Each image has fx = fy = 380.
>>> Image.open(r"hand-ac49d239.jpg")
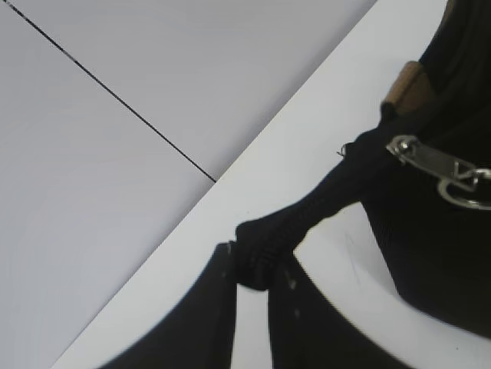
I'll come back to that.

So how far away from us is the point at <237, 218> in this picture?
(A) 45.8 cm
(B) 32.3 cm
A
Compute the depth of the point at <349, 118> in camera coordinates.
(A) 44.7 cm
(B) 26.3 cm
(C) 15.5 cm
A
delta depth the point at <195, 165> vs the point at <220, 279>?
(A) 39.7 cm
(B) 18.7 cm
A
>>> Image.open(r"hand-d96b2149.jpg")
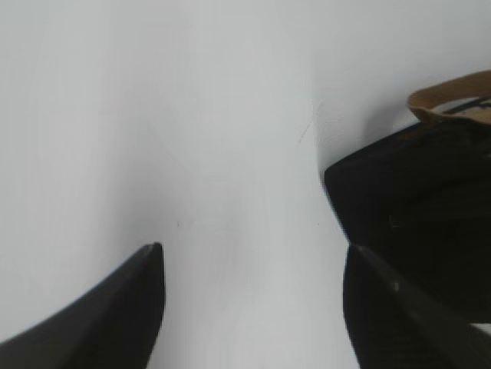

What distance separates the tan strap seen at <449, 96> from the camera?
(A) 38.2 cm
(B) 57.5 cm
A
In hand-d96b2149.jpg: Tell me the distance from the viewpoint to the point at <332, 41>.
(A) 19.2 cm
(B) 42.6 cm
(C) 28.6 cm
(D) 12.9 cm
B
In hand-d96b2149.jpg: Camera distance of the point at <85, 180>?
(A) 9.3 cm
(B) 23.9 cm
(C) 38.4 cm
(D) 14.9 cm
C
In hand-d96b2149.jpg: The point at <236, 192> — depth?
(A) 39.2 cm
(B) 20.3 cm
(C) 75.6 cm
A
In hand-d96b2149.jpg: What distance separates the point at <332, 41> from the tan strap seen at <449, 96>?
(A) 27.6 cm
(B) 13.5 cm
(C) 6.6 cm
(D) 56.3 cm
B
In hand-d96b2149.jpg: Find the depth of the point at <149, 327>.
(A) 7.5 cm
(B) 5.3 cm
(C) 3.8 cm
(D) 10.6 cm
D
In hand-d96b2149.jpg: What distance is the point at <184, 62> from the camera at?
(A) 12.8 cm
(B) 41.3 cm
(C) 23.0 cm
B
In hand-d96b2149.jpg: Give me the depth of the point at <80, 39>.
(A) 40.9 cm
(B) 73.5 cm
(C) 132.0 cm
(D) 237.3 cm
A
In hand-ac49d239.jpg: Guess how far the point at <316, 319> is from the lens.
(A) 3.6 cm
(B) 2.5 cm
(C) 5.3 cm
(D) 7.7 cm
D
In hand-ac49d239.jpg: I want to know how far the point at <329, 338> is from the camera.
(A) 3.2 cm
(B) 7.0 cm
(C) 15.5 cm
B
